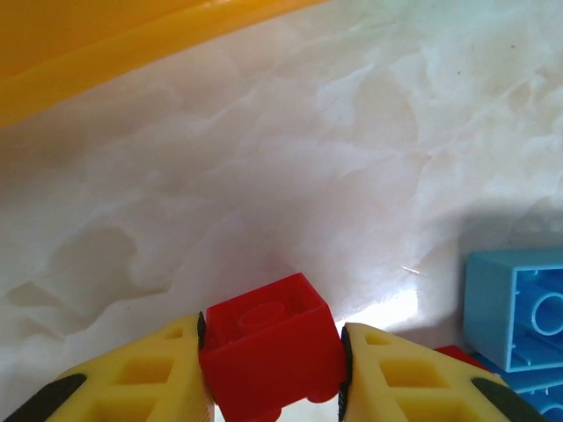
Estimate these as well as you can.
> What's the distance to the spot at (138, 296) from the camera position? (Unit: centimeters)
10.6
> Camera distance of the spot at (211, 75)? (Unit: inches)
4.0
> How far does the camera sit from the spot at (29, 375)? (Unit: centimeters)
10.4
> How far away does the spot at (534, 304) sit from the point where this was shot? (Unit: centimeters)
10.0
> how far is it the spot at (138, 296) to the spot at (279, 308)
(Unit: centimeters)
4.6
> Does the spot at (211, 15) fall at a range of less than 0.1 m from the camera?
yes
